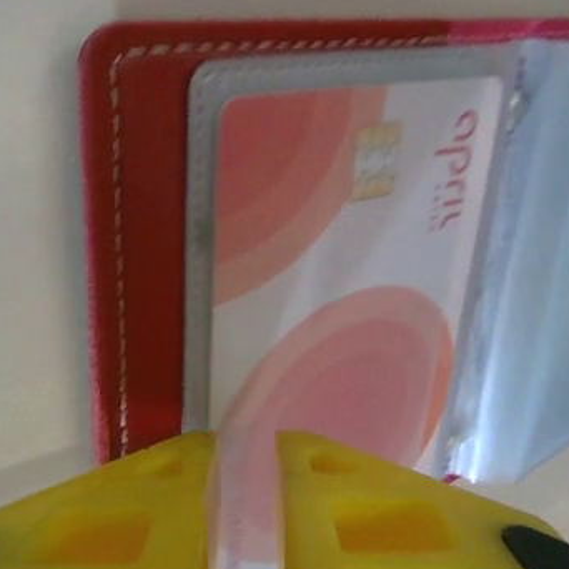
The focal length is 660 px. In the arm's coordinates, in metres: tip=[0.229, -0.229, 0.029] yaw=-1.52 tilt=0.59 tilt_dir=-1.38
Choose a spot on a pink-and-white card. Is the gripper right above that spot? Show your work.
Pink-and-white card: at (335, 321)
Where the gripper would land: (227, 443)
Offset right in the picture ≈ 0.020 m
Offset up in the picture ≈ 0.015 m
Picture right, in the arm's axes = (cos(yaw), sin(yaw)) = (cos(-1.52), sin(-1.52)) = (0.051, -0.999)
Picture up, in the arm's axes = (-sin(yaw), cos(yaw)) = (0.999, 0.051)
Move = offset right * picture right + offset up * picture up = 0.020 * (0.051, -0.999) + 0.015 * (0.999, 0.051) = (0.016, -0.019) m
Target = tip + move = (0.229, -0.229) + (0.016, -0.019) = (0.245, -0.248) m
Length of the move = sqrt(0.016^2 + (-0.019)^2) = 0.025 m
Lined up (within 0.02 m)? 0.025 >= 0.02, so no
